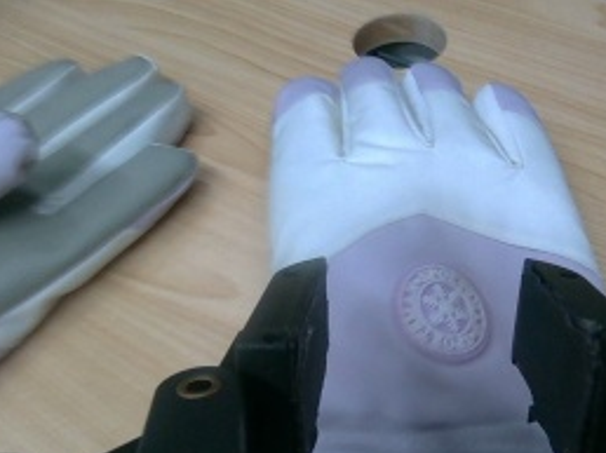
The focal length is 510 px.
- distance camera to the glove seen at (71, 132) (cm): 21.4
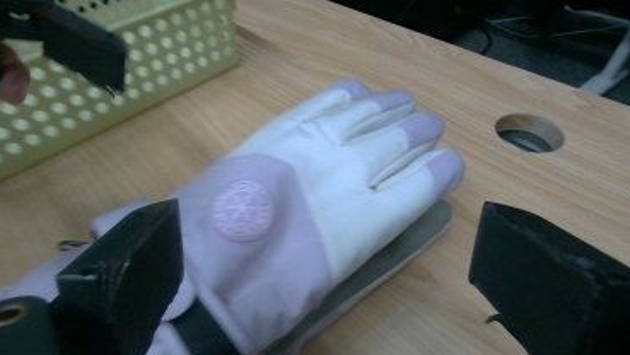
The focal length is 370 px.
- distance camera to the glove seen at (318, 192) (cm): 17.7
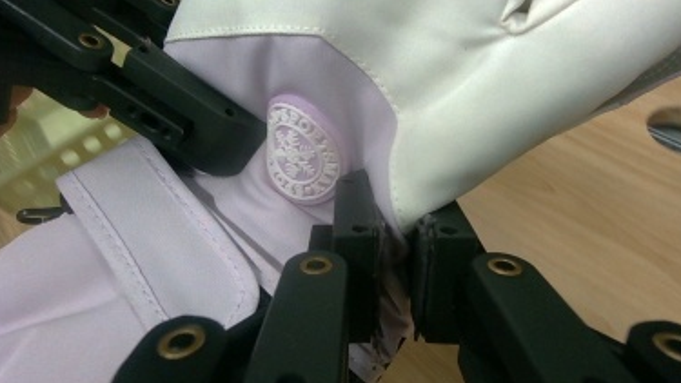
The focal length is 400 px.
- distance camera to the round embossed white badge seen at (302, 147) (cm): 10.6
